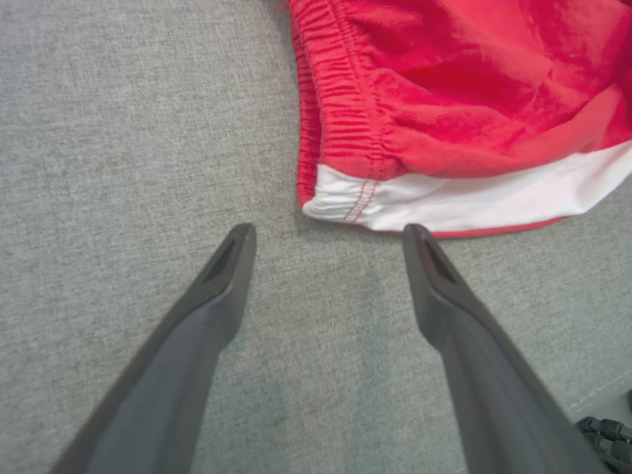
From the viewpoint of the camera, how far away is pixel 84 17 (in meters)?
0.13

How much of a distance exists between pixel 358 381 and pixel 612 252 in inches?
5.55

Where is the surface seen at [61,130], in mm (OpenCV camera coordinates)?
(-85, -36, 120)

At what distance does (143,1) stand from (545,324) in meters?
0.21

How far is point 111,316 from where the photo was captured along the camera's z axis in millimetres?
113

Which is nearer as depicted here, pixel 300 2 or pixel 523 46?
pixel 300 2

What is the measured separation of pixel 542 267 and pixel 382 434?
97 mm

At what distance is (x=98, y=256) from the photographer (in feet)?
0.38

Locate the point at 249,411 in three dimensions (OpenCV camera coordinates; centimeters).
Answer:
(-2.1, 5.5, 12.0)

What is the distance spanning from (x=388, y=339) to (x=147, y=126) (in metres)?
0.12

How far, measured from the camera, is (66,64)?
0.12 m

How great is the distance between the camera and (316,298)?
13.0 cm

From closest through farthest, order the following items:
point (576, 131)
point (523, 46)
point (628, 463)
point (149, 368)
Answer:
point (149, 368) < point (576, 131) < point (523, 46) < point (628, 463)

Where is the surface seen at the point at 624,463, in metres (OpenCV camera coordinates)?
(0.310, 0.229, 0.366)

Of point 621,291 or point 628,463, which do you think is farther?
point 628,463

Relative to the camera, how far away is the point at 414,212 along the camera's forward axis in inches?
5.15

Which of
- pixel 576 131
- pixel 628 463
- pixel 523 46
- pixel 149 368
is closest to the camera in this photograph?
pixel 149 368

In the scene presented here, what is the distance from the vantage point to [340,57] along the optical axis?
0.12m

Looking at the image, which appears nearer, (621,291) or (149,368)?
(149,368)

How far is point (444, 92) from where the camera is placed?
0.14 m

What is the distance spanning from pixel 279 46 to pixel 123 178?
3.20 inches

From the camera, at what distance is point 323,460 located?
0.13m

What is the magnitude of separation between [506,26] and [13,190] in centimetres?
20.6
